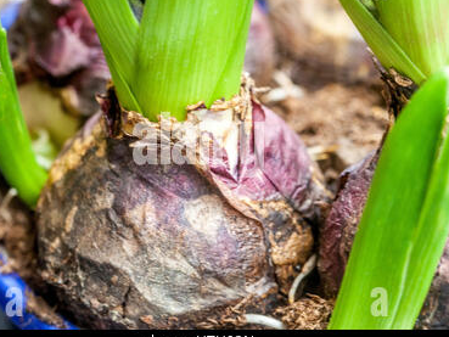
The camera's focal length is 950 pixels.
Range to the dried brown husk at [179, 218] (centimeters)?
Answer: 17.6 cm
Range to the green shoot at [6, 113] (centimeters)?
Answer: 18.9 cm
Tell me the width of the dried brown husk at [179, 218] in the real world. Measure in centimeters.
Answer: 5.5 cm
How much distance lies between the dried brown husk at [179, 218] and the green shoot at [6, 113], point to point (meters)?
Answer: 0.042 m
